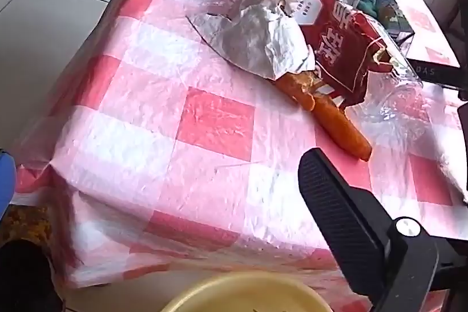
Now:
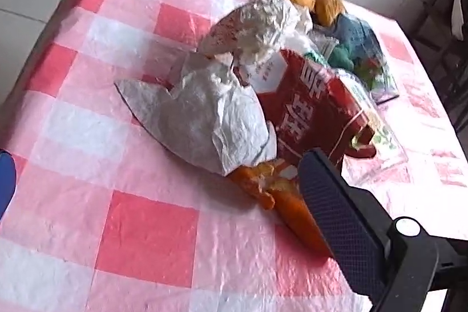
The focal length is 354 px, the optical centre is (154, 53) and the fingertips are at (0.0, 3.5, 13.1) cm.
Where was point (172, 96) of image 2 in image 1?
[233, 23]
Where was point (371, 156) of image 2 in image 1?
[390, 70]
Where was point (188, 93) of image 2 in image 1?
[245, 20]
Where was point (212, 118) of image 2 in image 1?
[265, 37]
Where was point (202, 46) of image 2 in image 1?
out of view
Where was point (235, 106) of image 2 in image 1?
[282, 29]
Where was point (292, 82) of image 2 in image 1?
[326, 18]
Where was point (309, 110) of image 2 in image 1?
[339, 40]
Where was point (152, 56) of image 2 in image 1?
[214, 0]
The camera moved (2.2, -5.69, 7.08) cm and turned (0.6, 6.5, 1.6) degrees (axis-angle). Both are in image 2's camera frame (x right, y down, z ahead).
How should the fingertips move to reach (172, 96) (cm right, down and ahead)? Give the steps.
Same point in image 1: (233, 23)
Lens distortion: small
Corrected for the turn = (233, 23) rotated by (-0.6, -6.5, -1.6) degrees = (191, 26)
Parallax in y = 26 - 96 = -70 px
Pixels from centre = 26 - 53 = -27 px
Depth = (focal length · move down - pixels from centre · move ahead) / parallax = (354 · (-5.69) - (-27) · 7.08) / (-70) = (-2014.26 - (-191.16)) / (-70) = -1823.1 / (-70) = 26.0 cm
Right of the camera = (x - centre x) · depth / focal length = (172 - 154) · 26.0 / 354 = 1.3 cm
Down from the camera = (y - centre y) · depth / focal length = (96 - 53) · 26.0 / 354 = 3.2 cm
From the fingertips = (right, down, depth) - fingertips = (1.3, 3.2, 26.0) - (0.0, 3.5, 13.1) = (1.3, -0.3, 12.9) cm
If I closed now, would that point be between the fingertips? no
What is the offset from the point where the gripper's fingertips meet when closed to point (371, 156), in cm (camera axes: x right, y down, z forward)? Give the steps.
Same point in image 1: (390, 70)
Lens distortion: too large to triangulate
Estimated depth ≈ 19.4 cm
Right of the camera ≈ 14.4 cm
Down from the camera ≈ 6.7 cm
From the fingertips = (right, down, depth) - fingertips = (14.4, 6.7, 19.4) - (0.0, 3.5, 13.1) = (14.4, 3.2, 6.3) cm
If I closed now, would that point be between the fingertips? no
